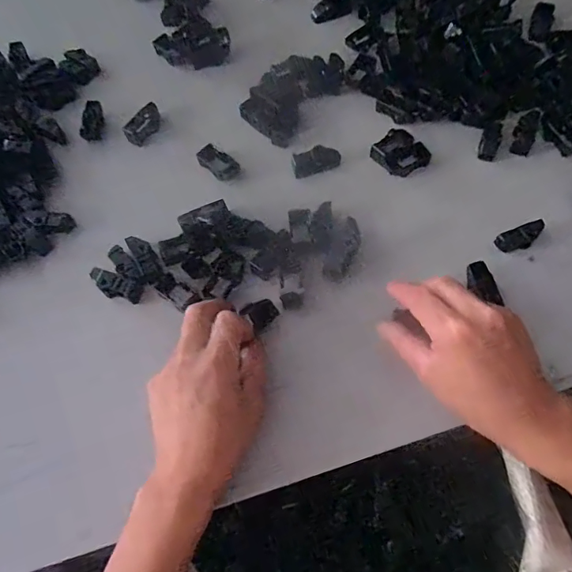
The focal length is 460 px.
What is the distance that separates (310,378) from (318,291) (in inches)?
3.07

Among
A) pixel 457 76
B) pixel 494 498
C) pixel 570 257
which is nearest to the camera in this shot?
pixel 494 498

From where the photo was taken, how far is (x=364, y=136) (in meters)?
0.500

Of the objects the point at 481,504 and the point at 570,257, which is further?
the point at 570,257

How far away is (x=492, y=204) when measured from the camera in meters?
0.464

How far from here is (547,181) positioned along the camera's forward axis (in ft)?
1.543

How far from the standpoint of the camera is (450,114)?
505mm

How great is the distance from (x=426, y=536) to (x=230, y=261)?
297mm

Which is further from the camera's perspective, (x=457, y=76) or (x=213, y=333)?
(x=457, y=76)

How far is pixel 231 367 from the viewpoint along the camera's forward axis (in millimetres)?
340

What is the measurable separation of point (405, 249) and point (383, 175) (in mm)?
89

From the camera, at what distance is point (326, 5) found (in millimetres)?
586

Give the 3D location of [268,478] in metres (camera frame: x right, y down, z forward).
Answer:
(-0.014, 0.149, 0.355)

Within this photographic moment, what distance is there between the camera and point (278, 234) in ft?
1.453

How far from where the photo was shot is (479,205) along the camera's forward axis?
1.521ft

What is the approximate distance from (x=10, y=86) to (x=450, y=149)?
19.69 inches

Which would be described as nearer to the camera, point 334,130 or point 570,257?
point 570,257

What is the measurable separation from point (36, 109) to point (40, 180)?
3.81 inches

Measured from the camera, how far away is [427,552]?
1.275ft

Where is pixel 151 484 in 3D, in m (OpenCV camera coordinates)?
(-0.095, 0.140, 0.323)

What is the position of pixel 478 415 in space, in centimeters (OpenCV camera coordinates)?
(13.9, 9.4, 33.2)

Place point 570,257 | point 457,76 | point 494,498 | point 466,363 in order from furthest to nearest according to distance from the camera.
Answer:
point 457,76, point 570,257, point 494,498, point 466,363

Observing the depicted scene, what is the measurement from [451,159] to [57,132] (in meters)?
0.432
